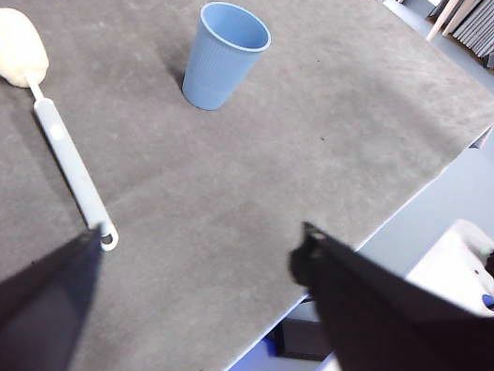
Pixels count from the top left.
- If I want the jaws centered on the blue ribbed cup vertically in the wrist view, how far up or down do I go?
- 2.0 centimetres up
- Give me the side offset to the grey handle, measured from the fingertips.
- 10.0 centimetres left
- I'd like the distance from the camera to the grey handle.
- 37.3 centimetres
- Quick one: lateral offset from the jaws to the blue ribbed cup?
- 2.8 centimetres right
- How far is the blue ribbed cup in front of your fingers, counting only the direction they point?
- 32.7 centimetres
